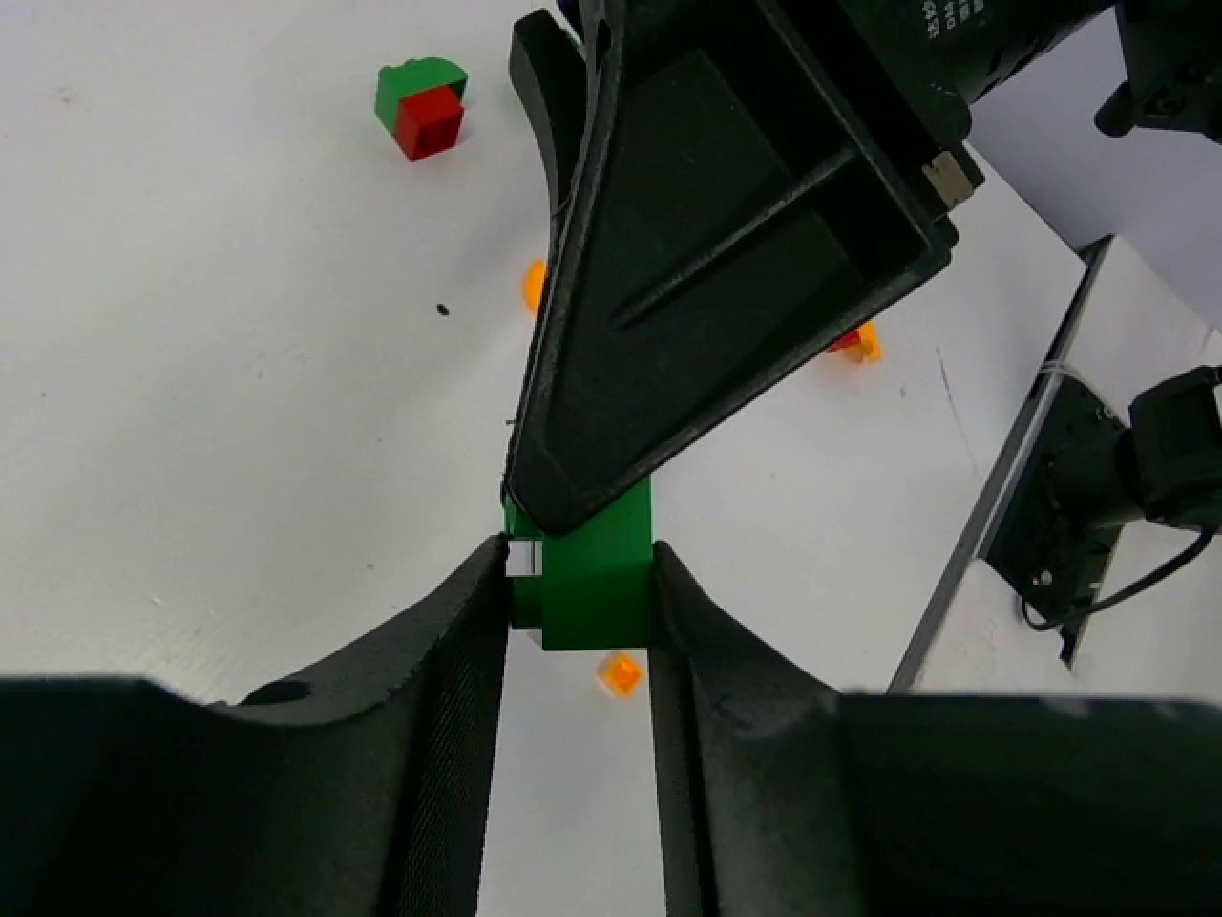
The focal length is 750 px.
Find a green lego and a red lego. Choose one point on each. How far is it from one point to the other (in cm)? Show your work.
Green lego: pixel (422, 75), depth ≈ 41.7 cm
Red lego: pixel (430, 115), depth ≈ 41.2 cm
Offset in the image plane ≈ 2.6 cm
Depth offset = 41.7 − 41.2 = 0.5 cm
Total distance = √(offset in the image plane² + depth offset²) = √(2.6² + 0.5²) = 2.6 cm
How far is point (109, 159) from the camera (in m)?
0.369
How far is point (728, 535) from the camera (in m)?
0.443
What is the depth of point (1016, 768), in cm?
3.2
